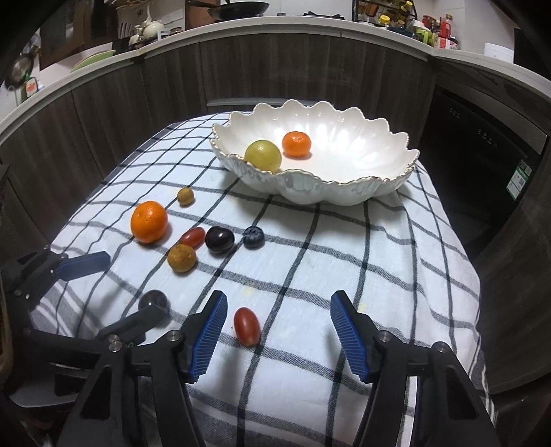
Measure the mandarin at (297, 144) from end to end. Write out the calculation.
Physical size ≈ 4.4 cm
Endpoints: (281, 143), (311, 146)
Size in pixels = √((311 − 281)² + (146 − 143)²) = 30 px
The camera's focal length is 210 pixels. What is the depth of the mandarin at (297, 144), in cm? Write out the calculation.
Distance = focal length × physical size ÷ size in pixels = 210 × 4.4 ÷ 30 = 30.8 cm
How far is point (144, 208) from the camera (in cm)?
19.3
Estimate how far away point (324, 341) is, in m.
0.14
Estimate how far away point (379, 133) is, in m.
0.29
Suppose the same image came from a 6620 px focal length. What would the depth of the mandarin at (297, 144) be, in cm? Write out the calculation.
Distance = focal length × physical size ÷ size in pixels = 6620 × 4.4 ÷ 30 = 970.9 cm
